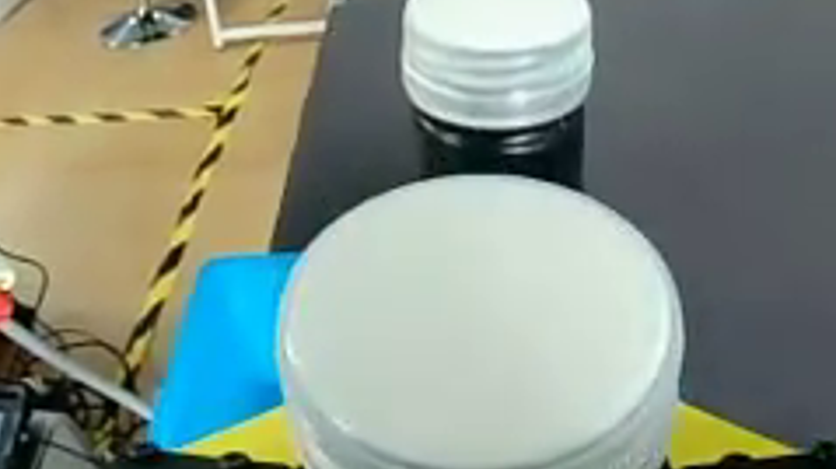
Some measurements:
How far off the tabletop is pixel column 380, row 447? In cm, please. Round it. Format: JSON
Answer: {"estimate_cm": 21}
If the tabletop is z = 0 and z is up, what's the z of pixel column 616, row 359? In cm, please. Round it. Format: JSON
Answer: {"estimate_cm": 21}
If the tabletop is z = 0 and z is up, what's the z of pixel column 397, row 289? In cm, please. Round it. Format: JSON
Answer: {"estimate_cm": 21}
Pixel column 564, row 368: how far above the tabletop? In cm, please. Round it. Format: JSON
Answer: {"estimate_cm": 21}
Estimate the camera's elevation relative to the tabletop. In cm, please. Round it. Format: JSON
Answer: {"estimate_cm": 27}
